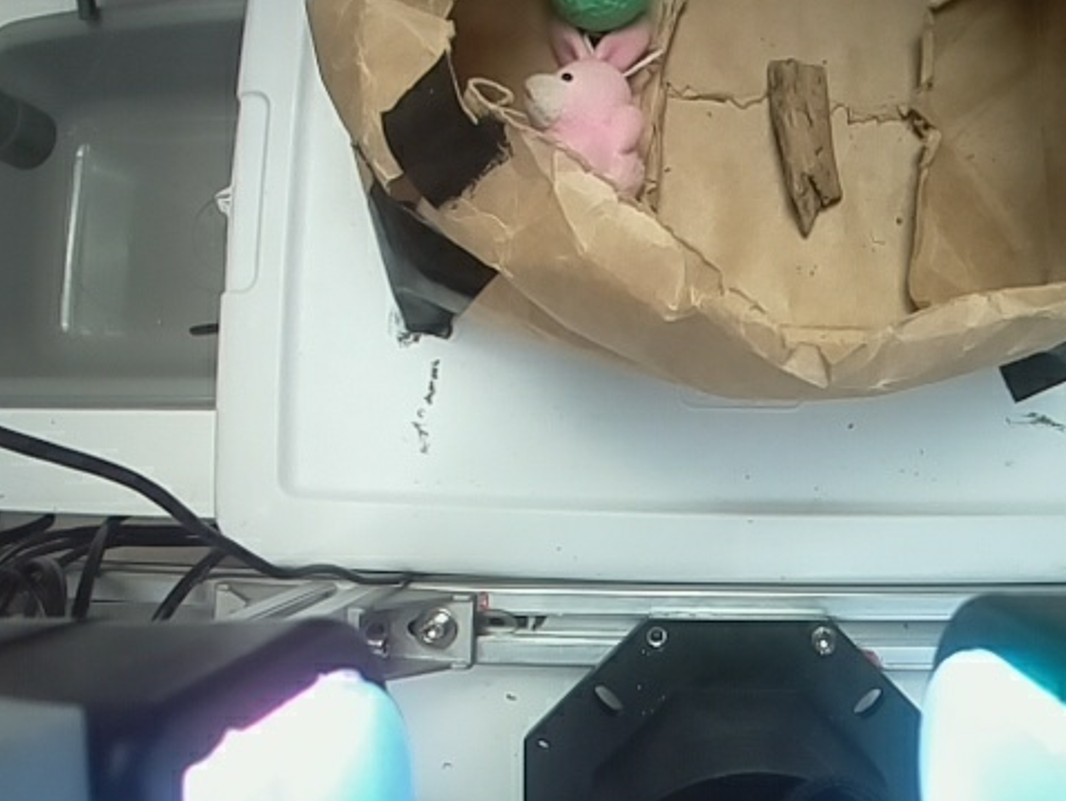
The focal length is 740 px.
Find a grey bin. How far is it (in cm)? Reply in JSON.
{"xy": [92, 217], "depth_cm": 31.3}
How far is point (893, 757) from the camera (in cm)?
24.5
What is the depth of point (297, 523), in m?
0.278
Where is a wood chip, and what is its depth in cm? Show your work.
Position in the image: (803, 139)
Opposite edges: (793, 60), (814, 220)
Apparent size = √((814 - 793)² + (220 - 60)²) = 161 px
Real size ≈ 6.2 cm
Distance from the camera = focal length · real size / apparent size = 740 · 6.2 / 161 = 28.5 cm
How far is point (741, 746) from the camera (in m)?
0.217
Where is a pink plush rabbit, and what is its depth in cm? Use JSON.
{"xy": [594, 112], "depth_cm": 25.0}
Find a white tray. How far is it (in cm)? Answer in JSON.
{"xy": [739, 462], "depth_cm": 27.8}
